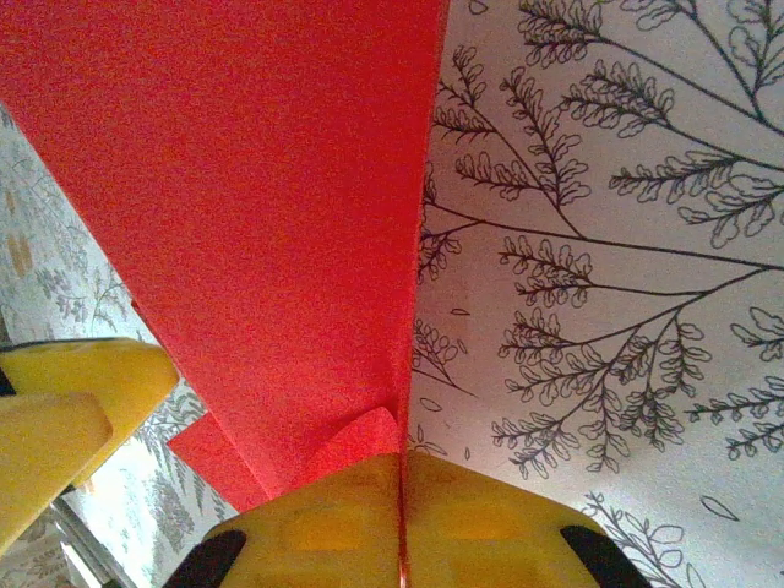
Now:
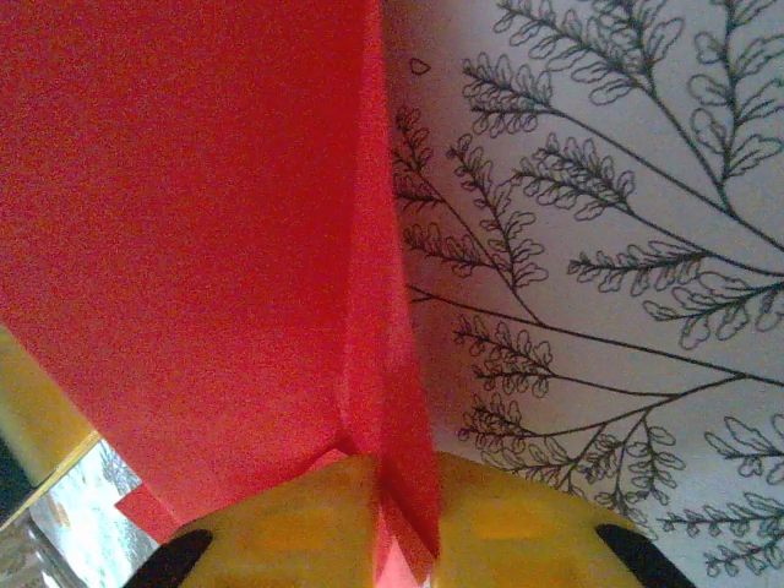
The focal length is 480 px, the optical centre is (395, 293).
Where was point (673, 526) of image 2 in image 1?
[698, 416]
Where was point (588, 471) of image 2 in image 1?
[621, 372]
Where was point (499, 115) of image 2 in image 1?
[551, 47]
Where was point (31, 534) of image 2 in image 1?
[52, 505]
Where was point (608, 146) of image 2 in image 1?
[651, 67]
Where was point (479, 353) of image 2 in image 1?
[522, 271]
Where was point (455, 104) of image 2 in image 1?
[510, 40]
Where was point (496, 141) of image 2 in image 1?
[547, 71]
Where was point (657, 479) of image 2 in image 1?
[685, 373]
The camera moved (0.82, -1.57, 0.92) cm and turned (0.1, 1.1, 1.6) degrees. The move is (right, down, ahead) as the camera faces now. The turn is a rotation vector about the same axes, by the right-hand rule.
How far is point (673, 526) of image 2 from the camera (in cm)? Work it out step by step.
In image 1: (698, 416)
Lens distortion: small
With the camera's turn undone = (698, 416) rotated by (-0.1, -1.1, -1.6) degrees = (689, 407)
Shift in y = 407 - 526 = -119 px
Pixels from centre = 407 - 293 = 114 px
Depth = (focal length * move down - pixels from centre * move ahead) / shift = (480 * (-1.57) - 114 * 0.92) / (-119) = (-753.6 - 104.88) / (-119) = -858.48 / (-119) = 7.2 cm
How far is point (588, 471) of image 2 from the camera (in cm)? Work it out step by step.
In image 1: (621, 372)
Lens distortion: small
With the camera's turn undone = (621, 372) rotated by (-0.1, -1.1, -1.6) degrees = (612, 366)
Shift in y = 366 - 471 = -105 px
Pixels from centre = 366 - 293 = 73 px
Depth = (focal length * move down - pixels from centre * move ahead) / shift = (480 * (-1.57) - 73 * 0.92) / (-105) = (-753.6 - 67.16) / (-105) = -820.76 / (-105) = 7.8 cm
